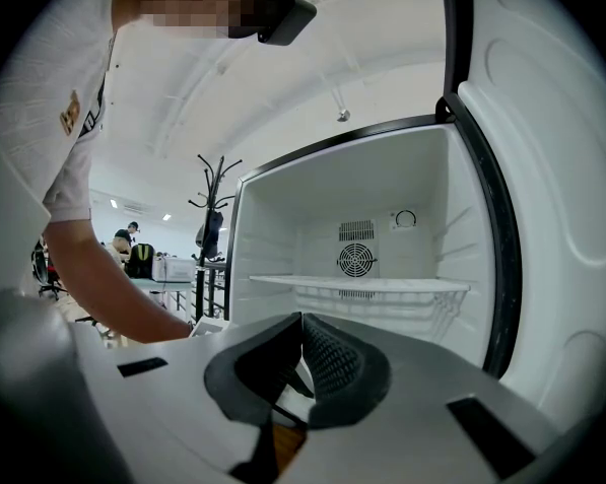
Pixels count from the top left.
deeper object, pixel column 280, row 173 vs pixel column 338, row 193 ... pixel column 338, row 193
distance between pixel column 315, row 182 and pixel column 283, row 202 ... 0.116 metres
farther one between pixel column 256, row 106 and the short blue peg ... short blue peg not visible
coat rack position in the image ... column 218, row 178
